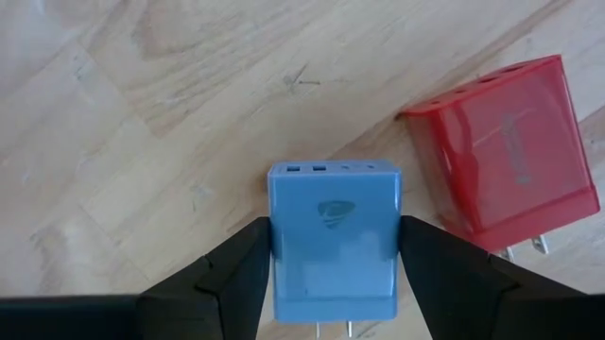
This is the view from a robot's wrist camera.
For the small plug-shaped charger at 335,197 to end up at the red charger at 494,131, does it shift right or left? Answer in JSON.
=> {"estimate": "right"}
Would a finger opening of 3 cm be too small for the small plug-shaped charger at 335,197? Answer in JSON.
=> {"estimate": true}
Against the red charger at 494,131, is the small plug-shaped charger at 335,197 down or up in the picture? Answer in JSON.
=> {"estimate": "down"}
